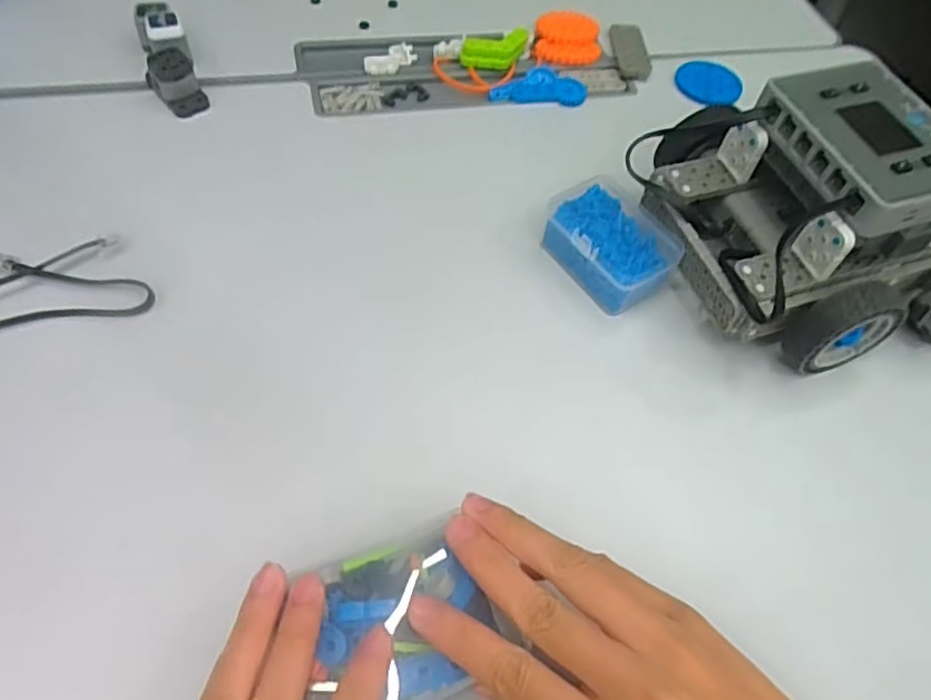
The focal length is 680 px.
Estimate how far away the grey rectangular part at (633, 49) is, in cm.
53.4
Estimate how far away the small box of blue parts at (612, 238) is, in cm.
40.7
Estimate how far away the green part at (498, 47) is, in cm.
51.1
